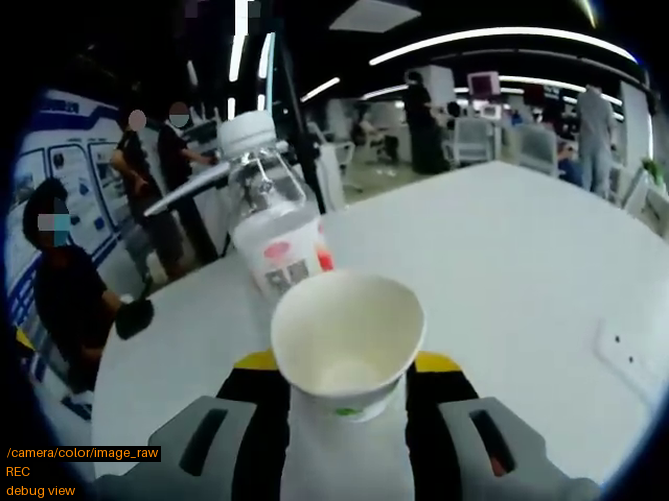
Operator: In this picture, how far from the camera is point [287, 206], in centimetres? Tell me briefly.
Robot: Around 11.6 cm.
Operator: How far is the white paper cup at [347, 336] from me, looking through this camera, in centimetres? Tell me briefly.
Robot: It's about 12.1 cm away.
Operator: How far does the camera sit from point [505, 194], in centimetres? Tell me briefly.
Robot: Estimated at 36.9 cm.
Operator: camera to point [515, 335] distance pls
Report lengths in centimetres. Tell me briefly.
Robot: 13.8 cm.
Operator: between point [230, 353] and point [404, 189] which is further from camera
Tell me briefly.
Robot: I think point [404, 189].
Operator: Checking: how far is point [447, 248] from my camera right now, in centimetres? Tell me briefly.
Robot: Roughly 25.7 cm from the viewpoint.
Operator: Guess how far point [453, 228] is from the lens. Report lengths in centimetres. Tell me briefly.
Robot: It's roughly 29.7 cm from the lens.
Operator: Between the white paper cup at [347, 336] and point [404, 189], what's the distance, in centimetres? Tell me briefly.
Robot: approx 41.3 cm
